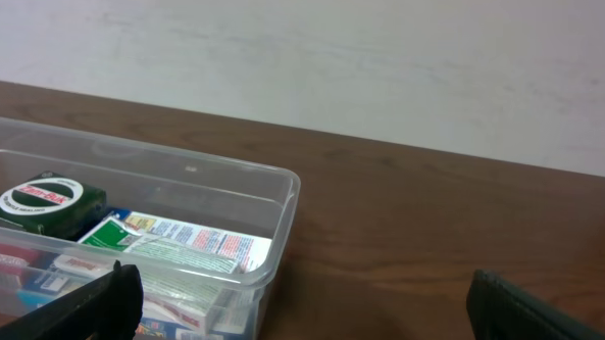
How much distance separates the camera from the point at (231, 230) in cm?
33.0 cm
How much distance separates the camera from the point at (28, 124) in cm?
30.8 cm
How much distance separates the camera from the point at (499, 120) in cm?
55.3 cm
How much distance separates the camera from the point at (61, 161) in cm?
31.5 cm
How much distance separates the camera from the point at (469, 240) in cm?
38.9 cm
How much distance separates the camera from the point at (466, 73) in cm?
52.2 cm
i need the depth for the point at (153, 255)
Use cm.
24.1 cm
